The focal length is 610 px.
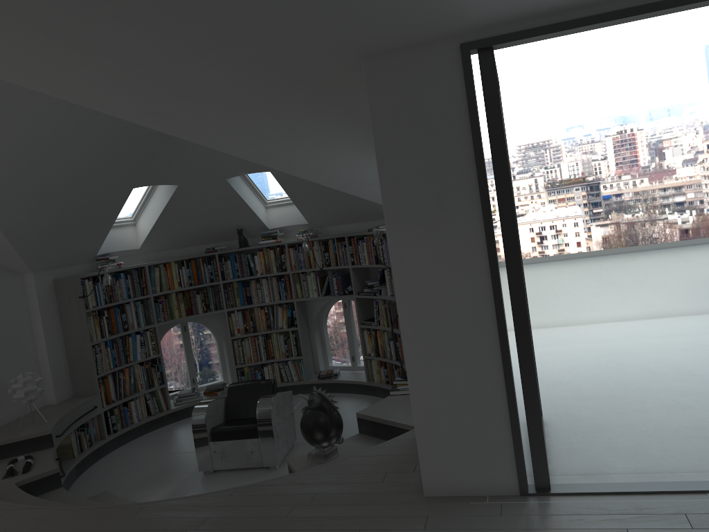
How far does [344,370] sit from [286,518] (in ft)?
16.5

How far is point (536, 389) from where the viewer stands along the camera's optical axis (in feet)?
10.7

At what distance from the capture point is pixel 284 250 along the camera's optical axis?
26.7ft

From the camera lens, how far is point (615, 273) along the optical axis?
6.75 m

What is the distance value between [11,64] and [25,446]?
13.1 ft

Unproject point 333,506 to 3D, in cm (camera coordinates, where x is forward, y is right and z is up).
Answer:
(348, -12, -147)

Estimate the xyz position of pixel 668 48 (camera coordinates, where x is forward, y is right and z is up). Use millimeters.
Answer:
(16891, 8641, 5486)

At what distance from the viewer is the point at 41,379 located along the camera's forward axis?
6106mm

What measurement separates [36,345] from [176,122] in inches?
165

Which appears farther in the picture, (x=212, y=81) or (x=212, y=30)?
(x=212, y=81)

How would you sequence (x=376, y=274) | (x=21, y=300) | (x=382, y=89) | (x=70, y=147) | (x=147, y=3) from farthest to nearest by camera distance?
(x=376, y=274), (x=21, y=300), (x=70, y=147), (x=382, y=89), (x=147, y=3)

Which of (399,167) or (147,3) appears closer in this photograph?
(147,3)

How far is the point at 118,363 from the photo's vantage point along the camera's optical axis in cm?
730

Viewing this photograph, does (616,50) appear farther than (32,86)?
Yes

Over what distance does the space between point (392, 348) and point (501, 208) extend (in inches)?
169

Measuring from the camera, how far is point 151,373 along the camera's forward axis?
769cm

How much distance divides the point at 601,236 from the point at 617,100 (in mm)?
4037

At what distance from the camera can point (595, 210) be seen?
18.6m

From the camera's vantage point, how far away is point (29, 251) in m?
6.22

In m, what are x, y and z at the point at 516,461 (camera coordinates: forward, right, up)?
(3.28, 0.87, -1.14)

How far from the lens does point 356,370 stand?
8349 mm

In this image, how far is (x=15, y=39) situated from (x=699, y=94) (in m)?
17.7

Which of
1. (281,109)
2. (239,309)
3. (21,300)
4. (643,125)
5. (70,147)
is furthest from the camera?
(643,125)
